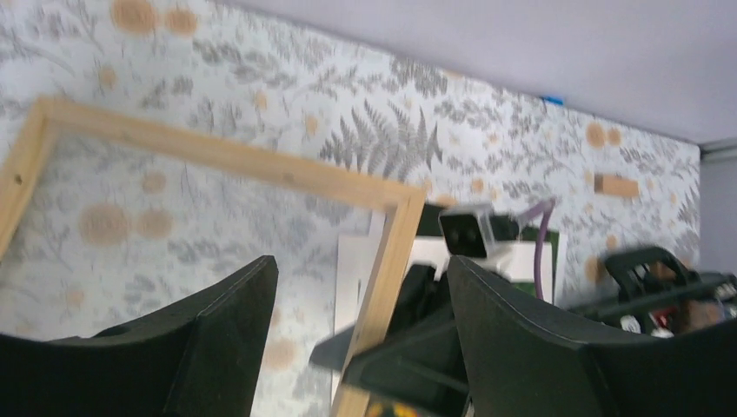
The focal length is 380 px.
Prompt: Where is the wooden frame bar at <57, 115> left-right relative to the gripper fingers, and how far?
(1) right: 11 in
(2) left: 11 in
Response: (2)

